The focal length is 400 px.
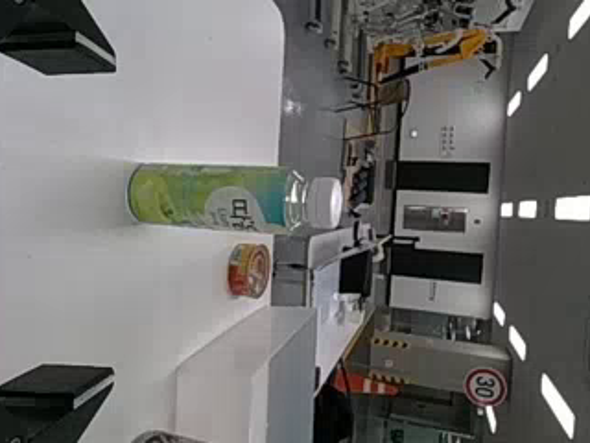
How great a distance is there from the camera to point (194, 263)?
17.80 inches

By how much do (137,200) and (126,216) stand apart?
2.0 centimetres

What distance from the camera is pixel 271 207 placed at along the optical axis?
30.4 cm

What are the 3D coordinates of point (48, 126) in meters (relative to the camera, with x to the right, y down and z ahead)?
(-0.165, -0.064, 0.271)

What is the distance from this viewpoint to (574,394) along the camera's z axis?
415.0cm

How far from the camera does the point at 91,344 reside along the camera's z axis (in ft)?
1.048

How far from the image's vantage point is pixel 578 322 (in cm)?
423.1

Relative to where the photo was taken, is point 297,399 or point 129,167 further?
point 297,399

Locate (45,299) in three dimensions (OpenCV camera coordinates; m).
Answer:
(-0.172, 0.054, 0.278)

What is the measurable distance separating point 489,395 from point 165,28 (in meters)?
5.257

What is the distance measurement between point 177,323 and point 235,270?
118 millimetres

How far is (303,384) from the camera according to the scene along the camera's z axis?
26.12 inches

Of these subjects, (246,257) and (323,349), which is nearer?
(246,257)

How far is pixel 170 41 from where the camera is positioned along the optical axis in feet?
1.265

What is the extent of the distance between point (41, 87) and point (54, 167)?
0.171 feet

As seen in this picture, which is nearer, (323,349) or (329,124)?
(323,349)

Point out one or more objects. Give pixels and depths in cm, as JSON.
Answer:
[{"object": "bottle", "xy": [212, 196], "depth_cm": 31.8}]

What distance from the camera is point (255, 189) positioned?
12.10 inches
